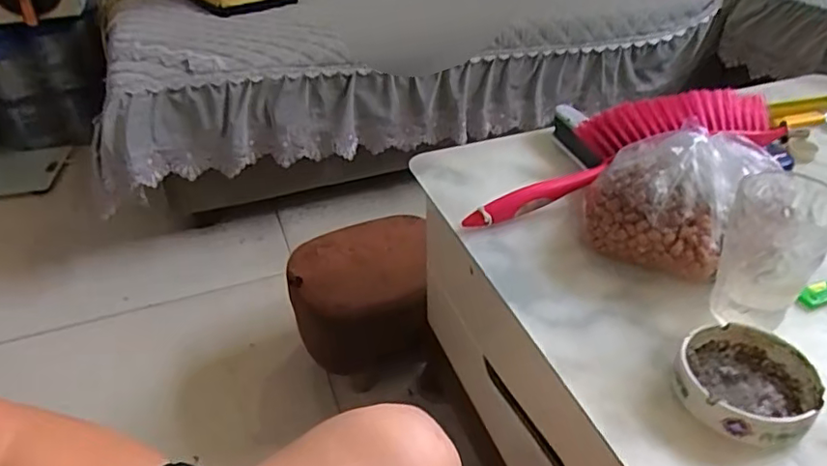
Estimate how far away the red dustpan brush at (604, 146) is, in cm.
70.2
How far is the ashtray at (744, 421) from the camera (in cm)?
45.9
